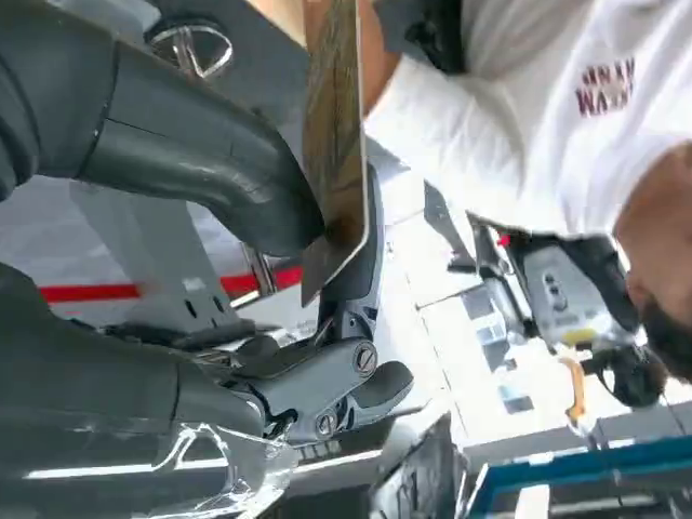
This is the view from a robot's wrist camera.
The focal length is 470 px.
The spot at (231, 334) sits 110.2 cm from the camera.
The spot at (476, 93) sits 63.3 cm from the camera.
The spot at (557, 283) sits 169.9 cm from the camera.
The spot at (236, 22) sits 153.1 cm from the camera.
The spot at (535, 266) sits 173.5 cm from the camera.
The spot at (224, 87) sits 185.3 cm from the camera.
